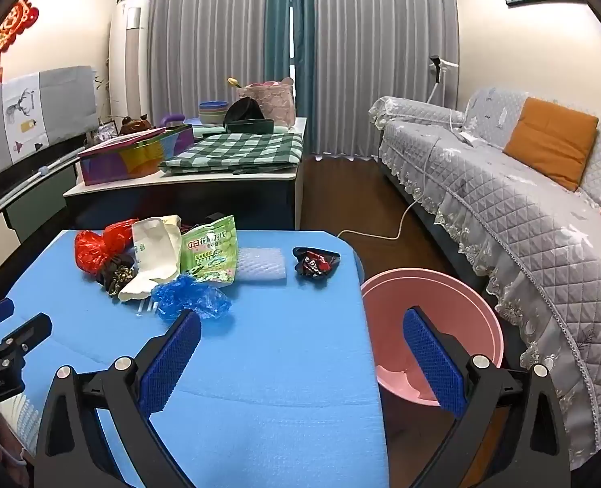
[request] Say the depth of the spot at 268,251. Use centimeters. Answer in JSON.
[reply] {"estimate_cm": 34.9}
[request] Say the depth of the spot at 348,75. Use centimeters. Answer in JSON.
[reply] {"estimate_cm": 172.9}
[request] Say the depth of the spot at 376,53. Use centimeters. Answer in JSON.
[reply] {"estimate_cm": 158.8}
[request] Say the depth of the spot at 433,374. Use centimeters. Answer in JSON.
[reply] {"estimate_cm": 7.3}
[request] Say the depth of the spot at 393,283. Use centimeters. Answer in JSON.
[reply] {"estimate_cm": 39.5}
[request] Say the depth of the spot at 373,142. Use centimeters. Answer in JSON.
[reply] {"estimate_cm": 205.1}
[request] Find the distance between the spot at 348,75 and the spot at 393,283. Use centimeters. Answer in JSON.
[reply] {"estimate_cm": 202.1}
